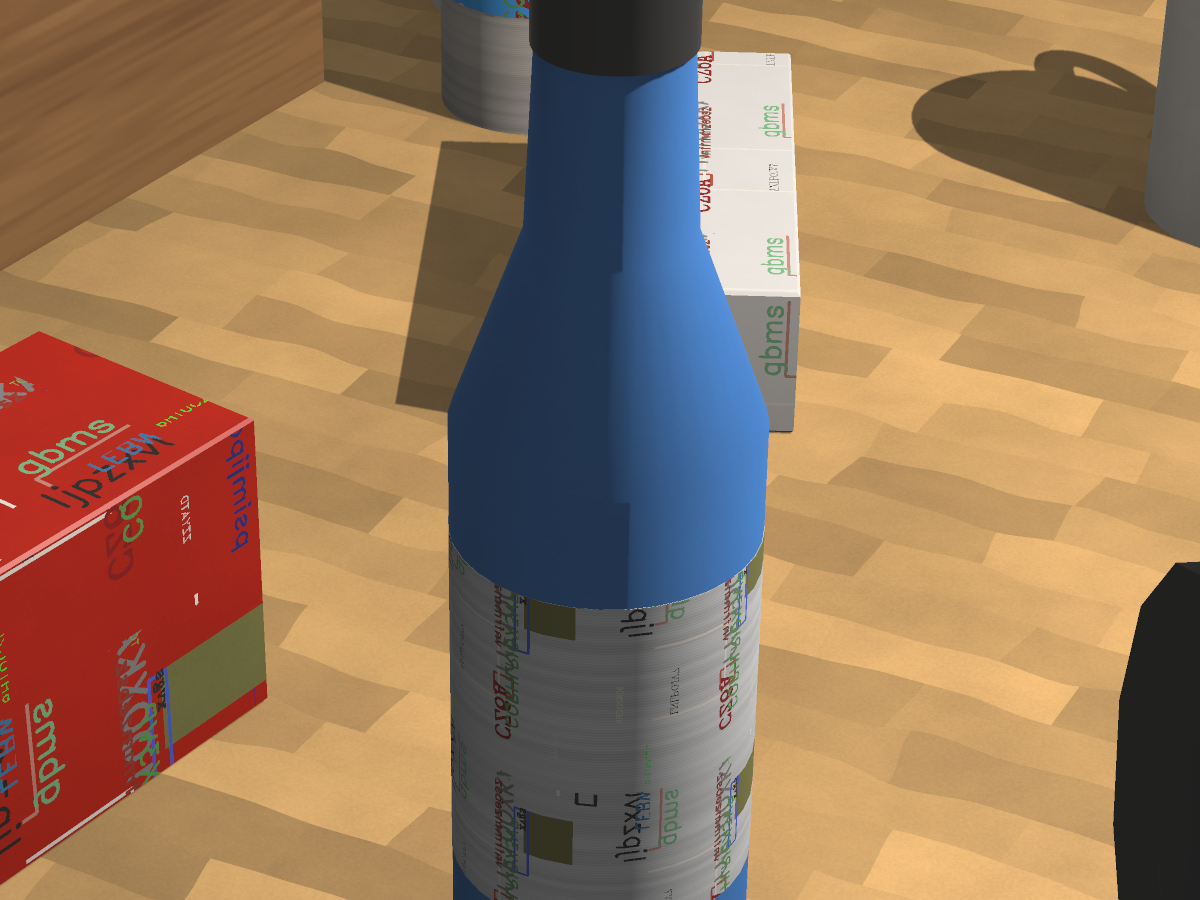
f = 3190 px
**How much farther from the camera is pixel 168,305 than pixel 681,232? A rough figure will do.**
It's 353 millimeters deeper.

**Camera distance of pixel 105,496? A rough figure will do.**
Somewhere near 681 millimeters.

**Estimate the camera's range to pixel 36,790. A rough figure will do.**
Pixel 36,790 sits about 690 millimeters away.

